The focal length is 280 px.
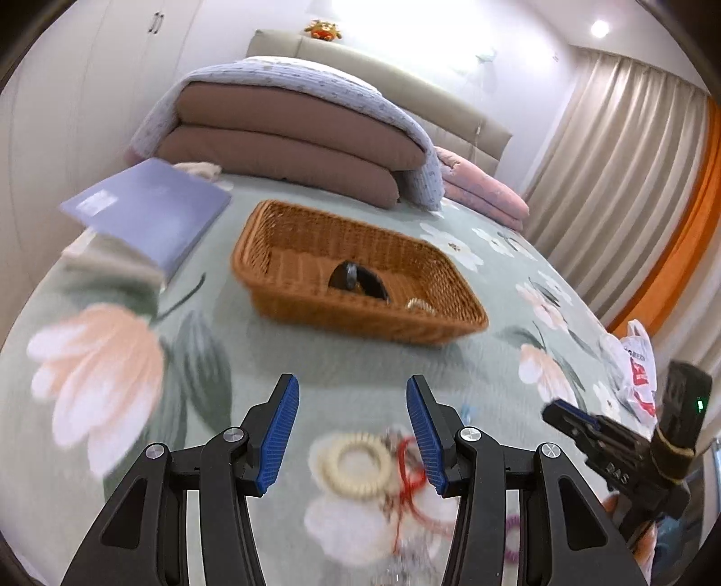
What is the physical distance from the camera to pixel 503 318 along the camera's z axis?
1.564 ft

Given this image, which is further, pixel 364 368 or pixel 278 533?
pixel 364 368

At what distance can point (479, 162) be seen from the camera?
1.662m

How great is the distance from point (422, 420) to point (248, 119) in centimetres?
63.2

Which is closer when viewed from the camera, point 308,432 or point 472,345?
point 308,432

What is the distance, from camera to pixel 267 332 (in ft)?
0.851

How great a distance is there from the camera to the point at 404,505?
178 mm

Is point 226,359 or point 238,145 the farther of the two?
point 238,145

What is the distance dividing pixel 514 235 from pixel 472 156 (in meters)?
0.767

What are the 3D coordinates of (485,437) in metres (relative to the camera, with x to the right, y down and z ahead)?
(0.040, 0.039, 0.072)

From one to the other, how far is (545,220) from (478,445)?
91.39 inches

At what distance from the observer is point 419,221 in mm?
718

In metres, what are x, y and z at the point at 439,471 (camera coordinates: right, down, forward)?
(0.024, 0.046, 0.066)

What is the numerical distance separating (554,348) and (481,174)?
1.068m

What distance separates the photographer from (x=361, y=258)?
395mm

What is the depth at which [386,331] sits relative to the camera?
293 mm

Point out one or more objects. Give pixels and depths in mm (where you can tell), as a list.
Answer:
- plastic bag [636, 365]
- brown wicker basket [361, 271]
- lilac blanket [289, 135]: 523 mm
- cream spiral hair tie [356, 464]
- lilac book [149, 212]: 265 mm
- red cord bracelet [408, 478]

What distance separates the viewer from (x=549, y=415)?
0.618 feet
